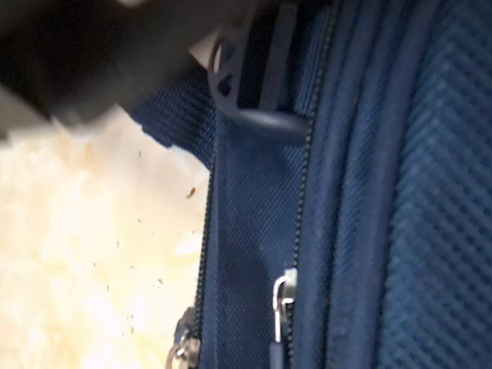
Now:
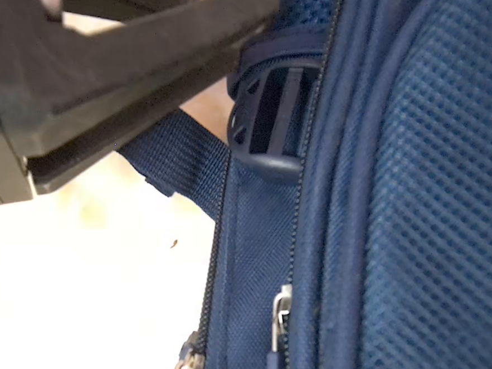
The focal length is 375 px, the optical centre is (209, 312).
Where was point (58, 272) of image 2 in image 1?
[61, 215]
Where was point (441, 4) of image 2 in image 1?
out of view
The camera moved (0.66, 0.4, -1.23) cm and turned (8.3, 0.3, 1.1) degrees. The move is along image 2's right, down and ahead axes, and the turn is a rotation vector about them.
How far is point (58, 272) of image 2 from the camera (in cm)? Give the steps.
In image 1: (61, 215)
Lens distortion: small, but non-square pixels can throw off triangulation
Depth ≈ 21.4 cm
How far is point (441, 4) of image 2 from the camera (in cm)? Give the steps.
In image 1: out of view, so can't triangulate
Depth ≈ 7.0 cm
